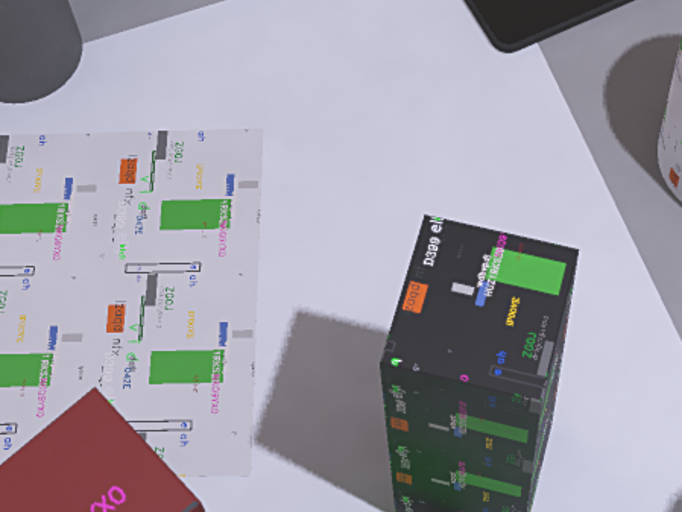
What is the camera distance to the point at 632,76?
903 mm

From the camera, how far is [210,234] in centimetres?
87.2

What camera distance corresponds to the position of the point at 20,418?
829 mm

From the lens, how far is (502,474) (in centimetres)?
68.6

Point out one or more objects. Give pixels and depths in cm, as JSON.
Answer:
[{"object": "box", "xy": [474, 377], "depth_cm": 60.6}, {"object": "mug", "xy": [15, 12], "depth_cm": 84.9}]

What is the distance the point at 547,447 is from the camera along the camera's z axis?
2.633 ft

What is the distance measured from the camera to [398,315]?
0.621 metres
